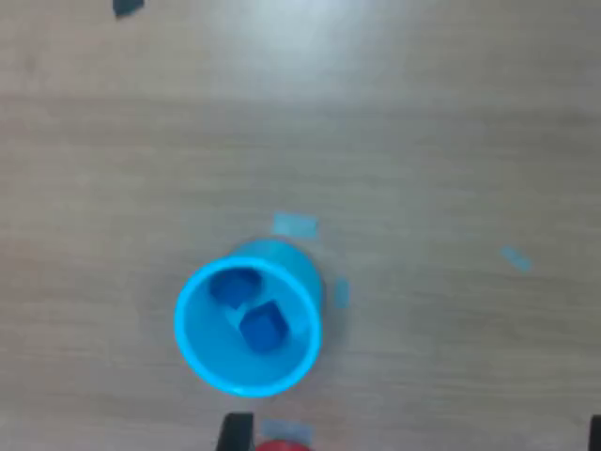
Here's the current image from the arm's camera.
depth from camera for the surface at (218, 96)
Use meters. Digits only.

0.413

What's the depth of the surface at (24, 153) in this frame? Use meters. Digits only.

0.450

Where along the depth axis is the surface at (146, 405), counting from the camera? Use meters. Digits only.

0.499

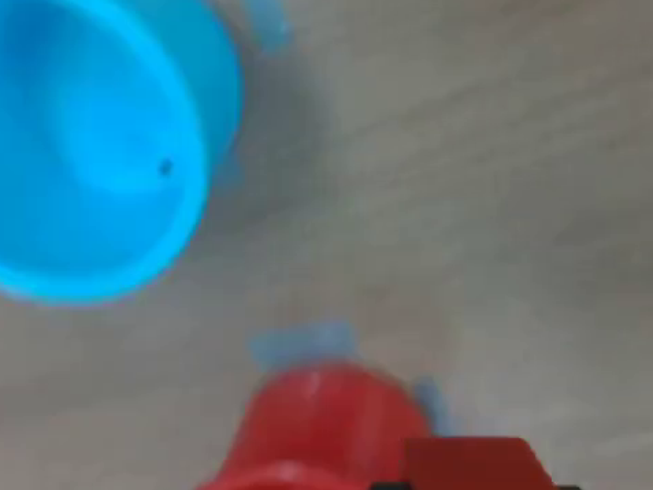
depth from camera for the surface at (423, 88)
Use meters. Digits only.

0.274

What's the depth of the surface at (624, 452) in this frame? Use meters. Digits only.

0.331

Where along the depth axis is the surface at (511, 189), counting from the camera? Use meters. Digits only.

0.286

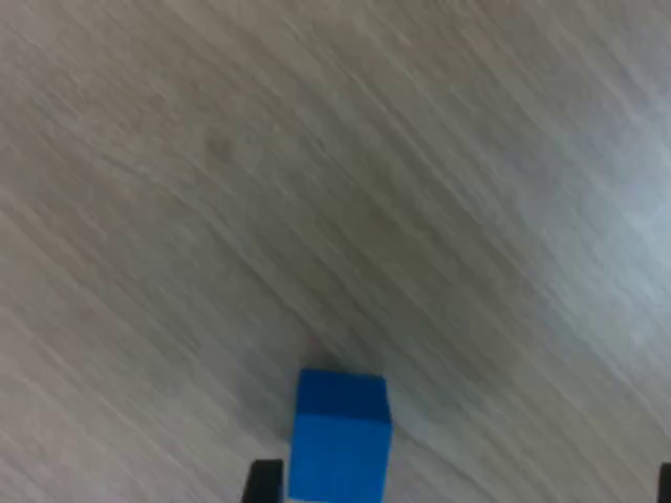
depth from camera for the surface at (208, 319)
Use meters. Digits only.

0.182

What's the depth of the surface at (453, 163) in this frame? Use meters. Digits only.

0.170

Where along the depth axis is the surface at (356, 472), counting from the camera? Use meters. Digits only.

0.167

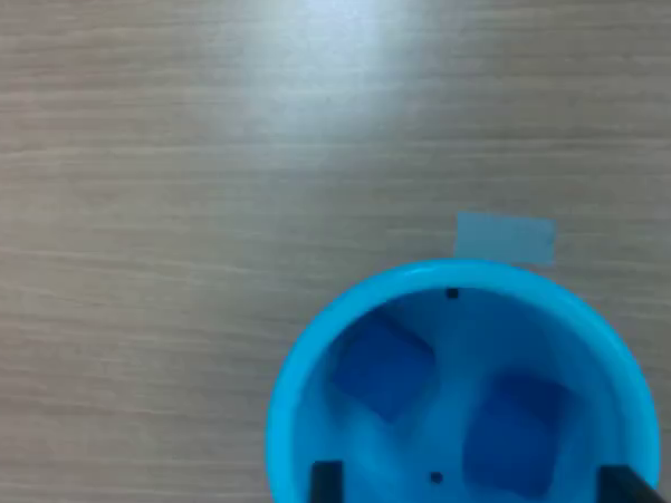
depth from camera for the surface at (291, 390)
Use meters. Digits only.

0.181

What's the depth of the surface at (26, 224) in this frame? Use meters. Digits only.

0.265

Where along the depth axis is the surface at (631, 206), counting from the camera? Use meters. Digits only.

0.238

